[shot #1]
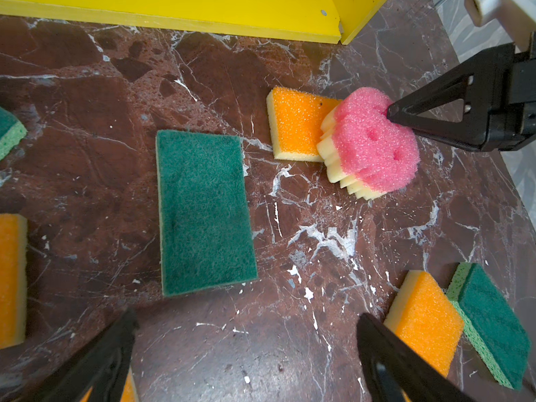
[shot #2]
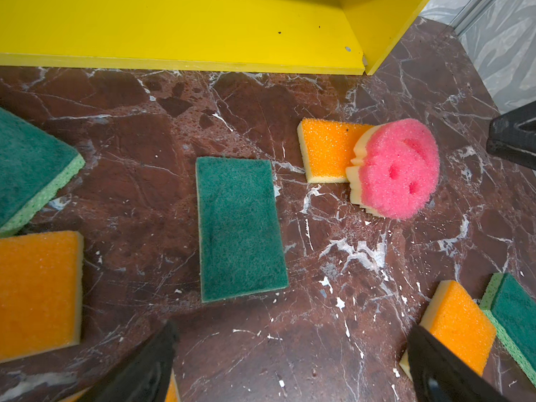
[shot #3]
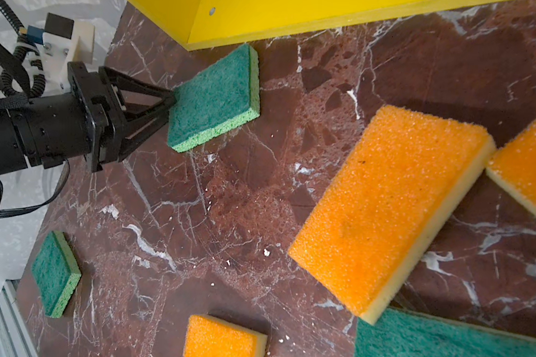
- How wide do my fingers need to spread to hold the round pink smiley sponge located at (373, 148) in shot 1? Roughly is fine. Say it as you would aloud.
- Nine centimetres
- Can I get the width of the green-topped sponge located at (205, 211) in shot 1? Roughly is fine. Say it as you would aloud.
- Seven centimetres
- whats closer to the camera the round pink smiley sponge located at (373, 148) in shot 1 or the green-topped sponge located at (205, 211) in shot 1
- The green-topped sponge
